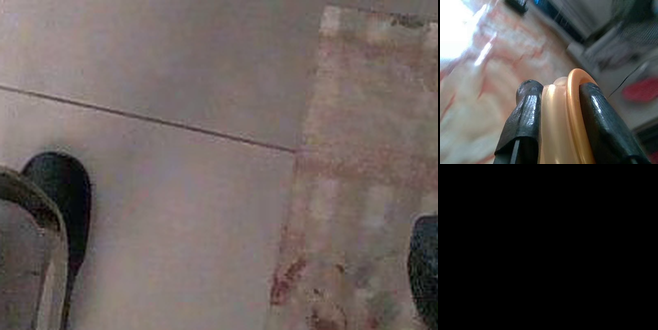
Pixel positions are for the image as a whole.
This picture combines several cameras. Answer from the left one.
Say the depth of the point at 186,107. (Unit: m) 0.606 m
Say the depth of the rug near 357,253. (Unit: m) 0.644 m
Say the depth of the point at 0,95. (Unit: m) 0.579 m
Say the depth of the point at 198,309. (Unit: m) 0.624 m
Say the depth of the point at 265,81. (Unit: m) 0.616 m
